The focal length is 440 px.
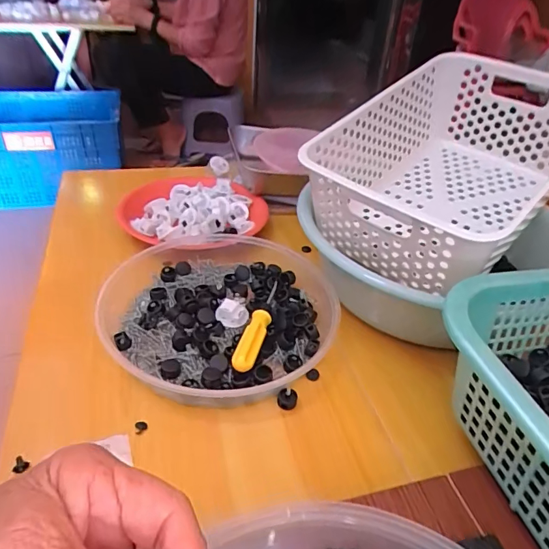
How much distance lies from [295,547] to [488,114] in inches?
21.75

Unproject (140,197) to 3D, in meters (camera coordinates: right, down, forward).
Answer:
(-0.191, -0.109, 0.629)

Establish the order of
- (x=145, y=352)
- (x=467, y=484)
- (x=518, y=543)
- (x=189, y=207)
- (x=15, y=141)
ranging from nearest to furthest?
(x=518, y=543) → (x=467, y=484) → (x=145, y=352) → (x=189, y=207) → (x=15, y=141)

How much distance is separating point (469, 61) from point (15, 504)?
2.085 feet

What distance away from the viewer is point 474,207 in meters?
0.53

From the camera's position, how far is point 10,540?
0.461 feet

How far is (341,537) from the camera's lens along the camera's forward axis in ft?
0.77

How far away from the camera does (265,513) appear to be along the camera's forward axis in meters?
0.23

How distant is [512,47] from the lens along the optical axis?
229.6 centimetres

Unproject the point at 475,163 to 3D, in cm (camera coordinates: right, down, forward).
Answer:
(26.5, -14.6, 58.3)

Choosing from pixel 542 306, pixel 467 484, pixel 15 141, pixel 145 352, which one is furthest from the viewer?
pixel 15 141

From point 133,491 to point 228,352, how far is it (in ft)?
0.80

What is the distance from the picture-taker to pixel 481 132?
59.0cm

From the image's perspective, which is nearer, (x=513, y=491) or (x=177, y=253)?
(x=513, y=491)

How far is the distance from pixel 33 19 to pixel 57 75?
0.24 metres

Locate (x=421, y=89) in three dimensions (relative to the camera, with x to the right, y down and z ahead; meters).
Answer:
(0.186, -0.234, 0.560)

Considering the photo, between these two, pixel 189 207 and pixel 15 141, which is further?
pixel 15 141

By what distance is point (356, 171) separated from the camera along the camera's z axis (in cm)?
52.7

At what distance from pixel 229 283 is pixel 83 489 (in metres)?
0.34

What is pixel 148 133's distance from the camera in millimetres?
2044

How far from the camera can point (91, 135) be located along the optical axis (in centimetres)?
150.7

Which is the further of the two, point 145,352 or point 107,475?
point 145,352

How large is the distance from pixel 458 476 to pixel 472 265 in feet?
0.55
